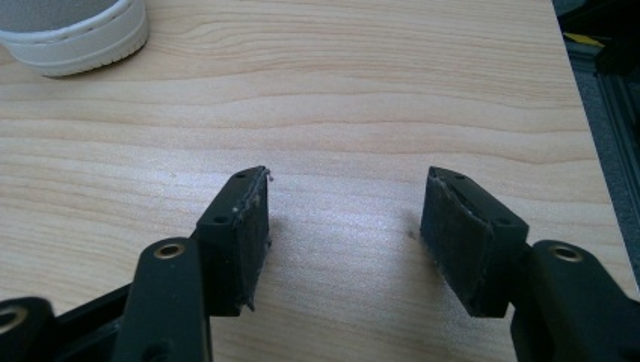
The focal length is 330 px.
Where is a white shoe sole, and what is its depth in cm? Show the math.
Pixel: (67, 50)
Opposite edges: (73, 24), (84, 70)
Size in pixels = √((84 - 73)² + (70 - 24)²) = 47 px
Physical size ≈ 1.8 cm
Depth = focal length × physical size / size in pixels = 330 × 1.8 / 47 = 12.6 cm
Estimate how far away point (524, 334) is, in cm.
6.4
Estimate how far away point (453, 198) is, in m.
0.078
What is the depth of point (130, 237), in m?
0.108
